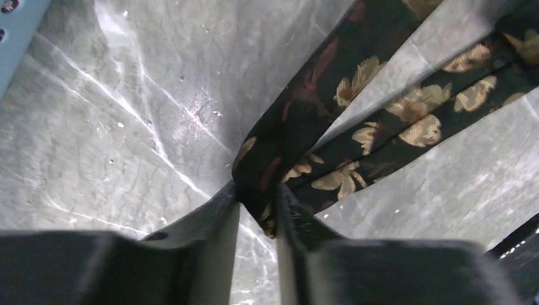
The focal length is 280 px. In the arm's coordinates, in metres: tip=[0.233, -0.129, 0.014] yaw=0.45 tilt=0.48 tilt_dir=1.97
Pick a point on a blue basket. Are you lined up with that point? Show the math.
Blue basket: pixel (21, 12)
Where the gripper would land: (257, 186)
Error right in the picture ≈ -0.087 m
Error up in the picture ≈ 0.082 m
Picture right, in the arm's axes = (cos(yaw), sin(yaw)) = (cos(0.45), sin(0.45)) = (0.900, 0.435)
Picture up, in the arm's axes = (-sin(yaw), cos(yaw)) = (-0.435, 0.900)
Move = error right × picture right + error up × picture up = -0.087 × (0.900, 0.435) + 0.082 × (-0.435, 0.900) = (-0.114, 0.036) m
Goal = tip + move = (0.233, -0.129) + (-0.114, 0.036) = (0.119, -0.093) m
Distance to move = √((-0.114)² + 0.036²) = 0.120 m
Lined up (within 0.02 m)? 0.120 ≥ 0.02, so no
